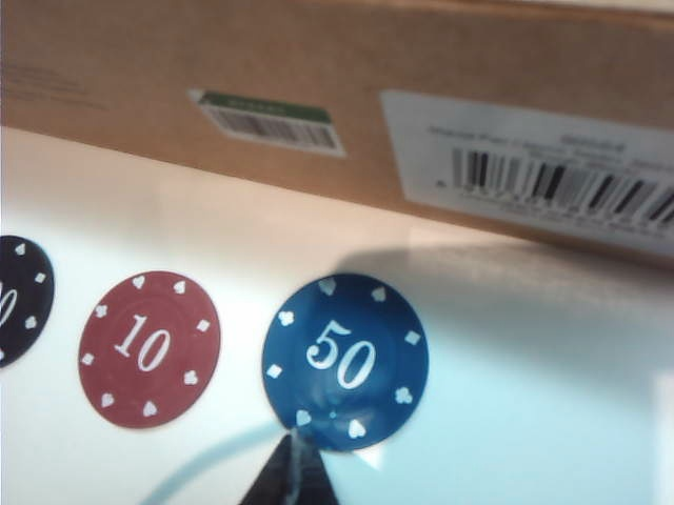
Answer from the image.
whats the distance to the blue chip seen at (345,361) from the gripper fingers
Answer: 2 cm
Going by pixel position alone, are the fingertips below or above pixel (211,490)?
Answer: above
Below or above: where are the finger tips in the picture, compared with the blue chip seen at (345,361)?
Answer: below
